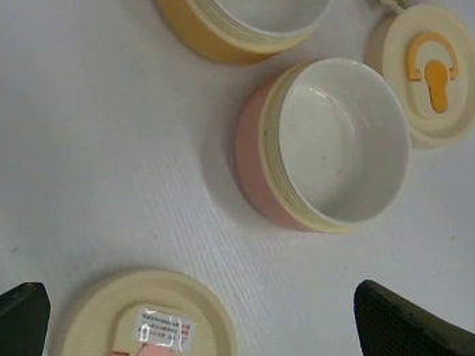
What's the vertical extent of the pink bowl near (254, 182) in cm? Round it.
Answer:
Its top is 3 centimeters up.
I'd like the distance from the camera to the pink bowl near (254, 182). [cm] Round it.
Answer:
The pink bowl near (254, 182) sits about 35 centimeters away.
